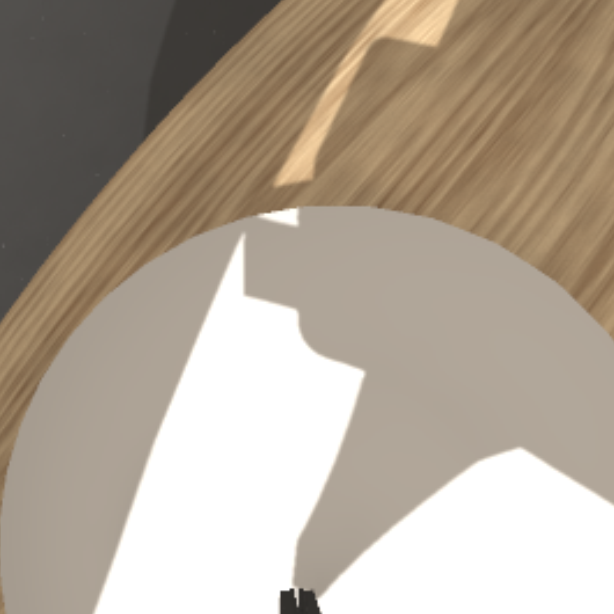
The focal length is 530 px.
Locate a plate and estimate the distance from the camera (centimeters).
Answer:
[355, 483], 14.4 centimeters

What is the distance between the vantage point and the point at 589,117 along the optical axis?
0.520ft

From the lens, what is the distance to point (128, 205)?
0.675 feet

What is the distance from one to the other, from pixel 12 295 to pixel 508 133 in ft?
2.067

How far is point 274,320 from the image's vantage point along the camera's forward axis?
0.161 m

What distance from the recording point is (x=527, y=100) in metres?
0.167

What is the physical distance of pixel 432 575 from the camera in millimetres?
130

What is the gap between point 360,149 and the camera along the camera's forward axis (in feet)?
0.592

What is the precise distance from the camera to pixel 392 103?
18.2 cm

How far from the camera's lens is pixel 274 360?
161mm

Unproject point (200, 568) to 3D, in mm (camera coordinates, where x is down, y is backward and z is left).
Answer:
(82, -149, 32)

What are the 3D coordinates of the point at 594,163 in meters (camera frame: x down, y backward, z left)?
(-0.049, -0.154, -0.096)
